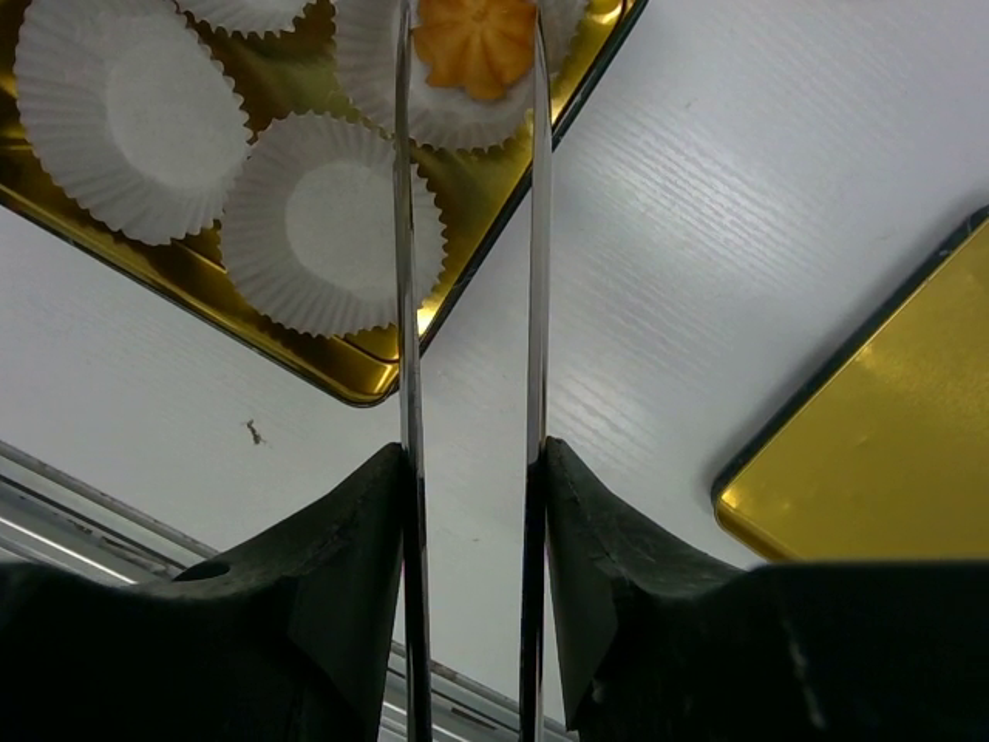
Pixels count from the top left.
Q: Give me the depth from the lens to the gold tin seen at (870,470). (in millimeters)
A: approximately 271 millimeters
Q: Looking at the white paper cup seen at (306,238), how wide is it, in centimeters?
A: approximately 5.9 centimeters
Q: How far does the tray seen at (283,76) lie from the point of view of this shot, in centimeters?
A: approximately 20.8 centimeters
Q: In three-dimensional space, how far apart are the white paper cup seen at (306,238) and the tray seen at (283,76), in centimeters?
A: approximately 5.6 centimeters
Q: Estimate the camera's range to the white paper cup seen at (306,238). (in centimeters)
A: approximately 23.0 centimeters
